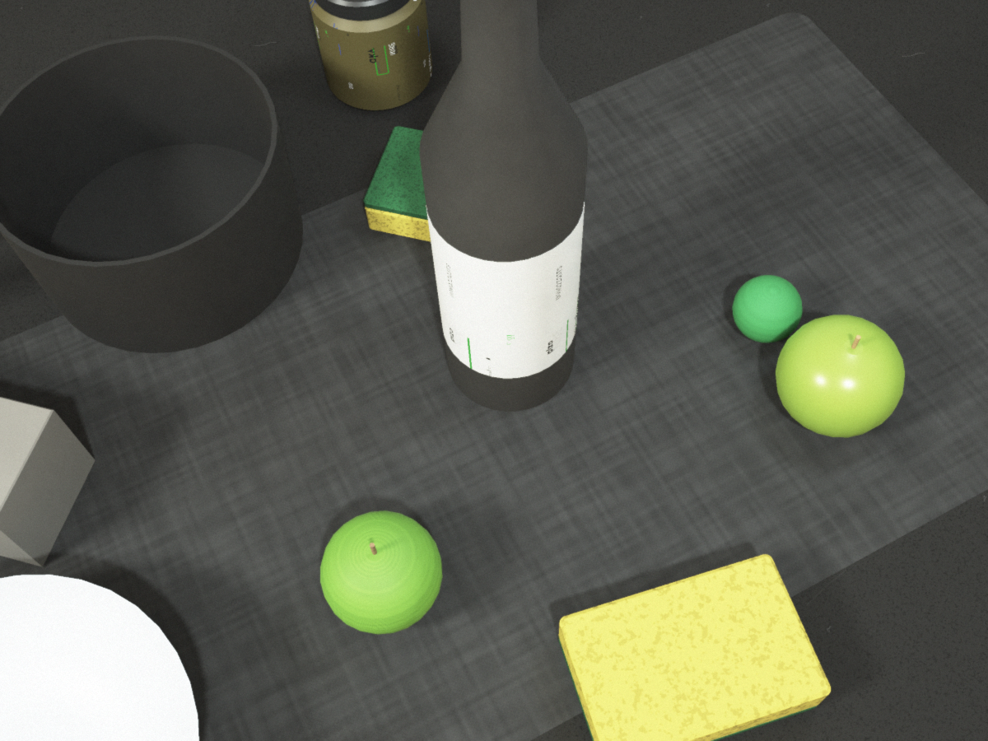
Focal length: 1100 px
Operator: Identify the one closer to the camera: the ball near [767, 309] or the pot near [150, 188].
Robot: The ball
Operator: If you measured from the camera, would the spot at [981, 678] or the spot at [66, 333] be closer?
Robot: The spot at [981, 678]
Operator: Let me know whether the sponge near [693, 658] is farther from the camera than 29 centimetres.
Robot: Yes
